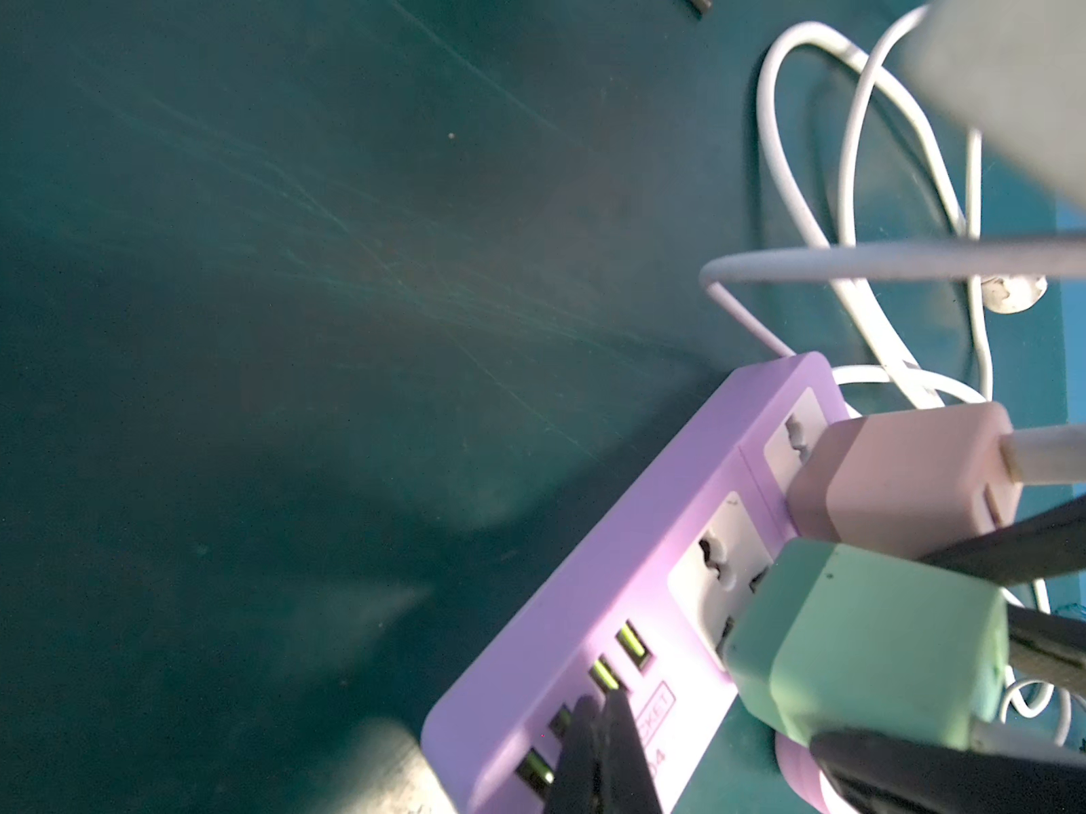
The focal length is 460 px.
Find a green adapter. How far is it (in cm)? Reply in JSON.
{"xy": [865, 640], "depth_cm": 9.9}
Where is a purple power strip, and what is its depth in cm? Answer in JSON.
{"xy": [607, 586], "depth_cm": 10.6}
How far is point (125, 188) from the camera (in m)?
0.081
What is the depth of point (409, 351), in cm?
10.7
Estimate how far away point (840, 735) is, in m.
0.096
